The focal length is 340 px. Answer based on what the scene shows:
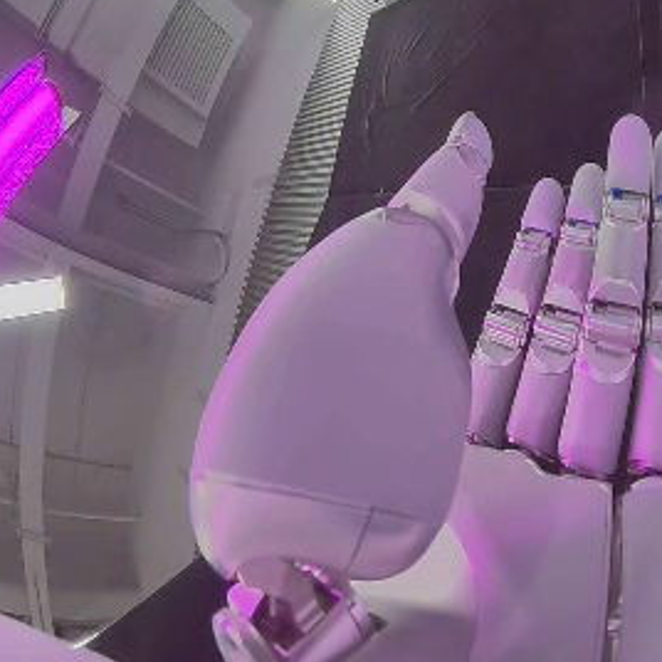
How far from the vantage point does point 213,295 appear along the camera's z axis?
1754mm

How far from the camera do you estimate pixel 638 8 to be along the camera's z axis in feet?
1.339

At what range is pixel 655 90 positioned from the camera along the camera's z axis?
397 mm

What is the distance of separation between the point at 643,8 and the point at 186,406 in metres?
2.240

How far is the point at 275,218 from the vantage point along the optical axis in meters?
1.487

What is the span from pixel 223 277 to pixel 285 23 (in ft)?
4.098

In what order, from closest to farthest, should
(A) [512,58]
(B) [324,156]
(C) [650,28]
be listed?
(C) [650,28] < (A) [512,58] < (B) [324,156]

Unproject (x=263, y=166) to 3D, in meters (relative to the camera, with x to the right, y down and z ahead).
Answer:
(-0.395, -0.687, 1.748)

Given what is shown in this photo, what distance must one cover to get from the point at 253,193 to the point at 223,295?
43.4 cm

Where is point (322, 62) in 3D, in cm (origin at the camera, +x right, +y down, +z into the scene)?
(-10.3, -106.2, 149.0)

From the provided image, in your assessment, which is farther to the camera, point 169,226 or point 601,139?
point 169,226

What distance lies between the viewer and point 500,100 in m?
0.703

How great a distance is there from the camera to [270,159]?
1.750 m

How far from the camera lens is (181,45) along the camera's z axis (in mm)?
1475

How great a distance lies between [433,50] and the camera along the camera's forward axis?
35.98 inches

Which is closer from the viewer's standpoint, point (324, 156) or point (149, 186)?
point (324, 156)

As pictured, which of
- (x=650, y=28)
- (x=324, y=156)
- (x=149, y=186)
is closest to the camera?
(x=650, y=28)

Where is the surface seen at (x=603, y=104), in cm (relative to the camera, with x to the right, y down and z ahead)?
(58.9, -39.5, 49.3)

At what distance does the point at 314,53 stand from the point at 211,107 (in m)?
0.650

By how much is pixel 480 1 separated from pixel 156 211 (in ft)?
5.369

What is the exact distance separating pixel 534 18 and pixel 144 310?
1.915 metres

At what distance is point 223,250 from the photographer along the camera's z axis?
5.728ft

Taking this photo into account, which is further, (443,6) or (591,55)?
(443,6)
